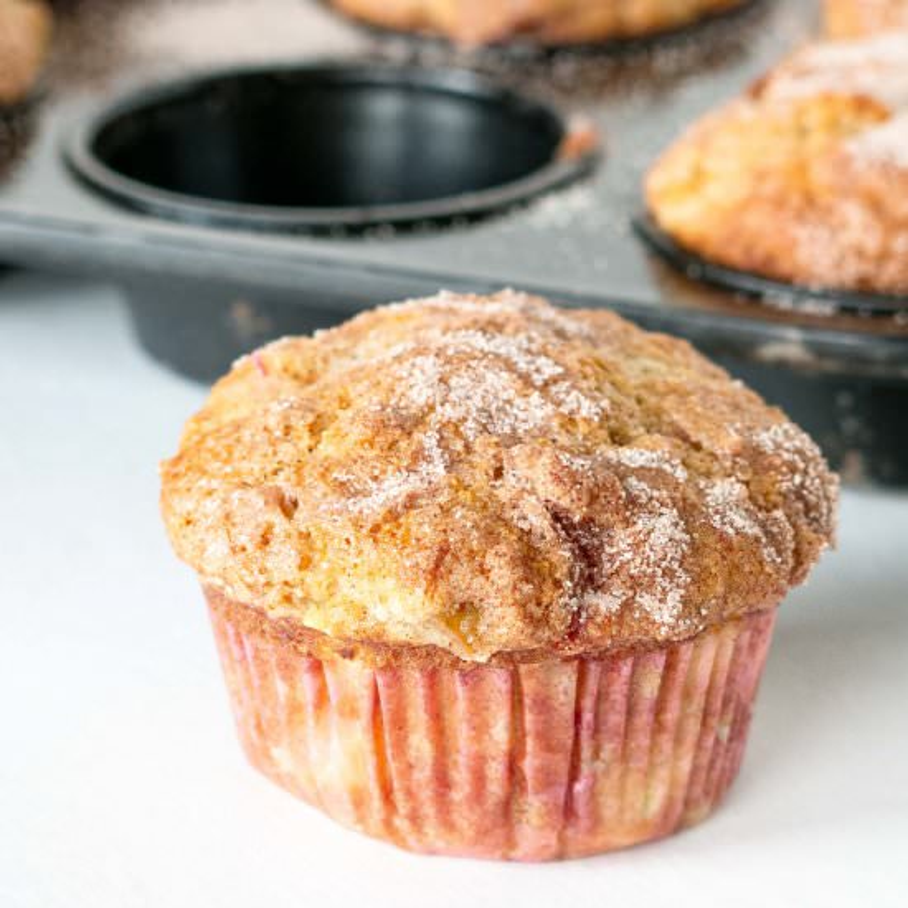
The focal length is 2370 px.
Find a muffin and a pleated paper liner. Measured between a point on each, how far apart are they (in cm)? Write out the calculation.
Muffin: at (494, 568), depth ≈ 23.5 cm
Pleated paper liner: at (501, 737), depth ≈ 24.9 cm
Difference in the image plane ≈ 1.8 cm
Depth difference = 24.9 - 23.5 = 1.4 cm
Total distance = √(difference in the image plane² + depth difference²) = √(1.8² + 1.4²) = 2.3 cm
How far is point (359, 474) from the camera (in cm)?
24.6
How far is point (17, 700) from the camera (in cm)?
28.3
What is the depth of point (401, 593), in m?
0.235
